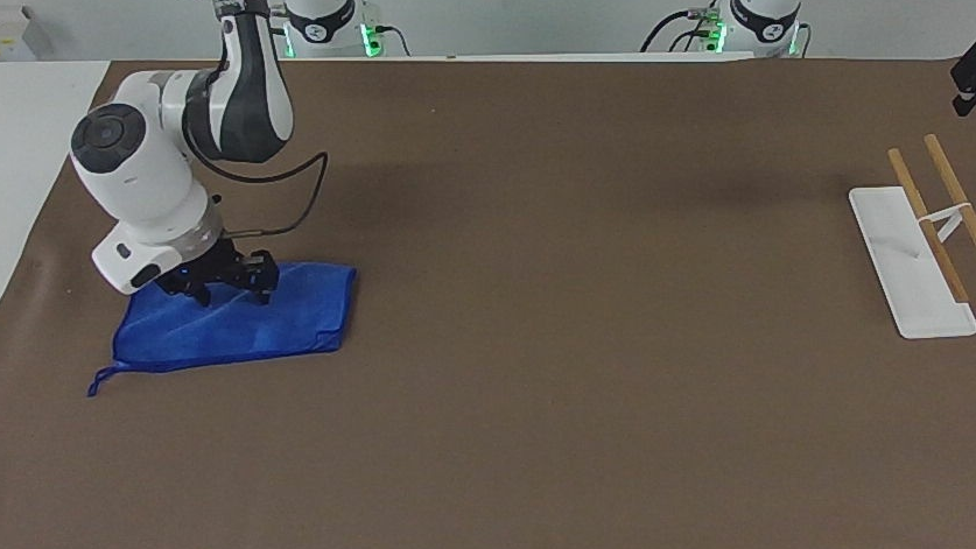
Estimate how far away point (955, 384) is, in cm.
91.8
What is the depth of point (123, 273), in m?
0.746
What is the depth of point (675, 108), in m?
1.191
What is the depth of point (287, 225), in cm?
103.2
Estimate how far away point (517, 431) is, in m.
0.871
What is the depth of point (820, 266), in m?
1.013
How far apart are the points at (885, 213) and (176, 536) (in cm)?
101.5
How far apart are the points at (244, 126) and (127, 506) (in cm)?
46.2
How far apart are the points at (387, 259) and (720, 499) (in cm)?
53.2
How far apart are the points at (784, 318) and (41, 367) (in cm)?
96.3
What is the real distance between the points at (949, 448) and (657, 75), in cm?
70.2
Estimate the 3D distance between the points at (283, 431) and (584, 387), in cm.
37.0
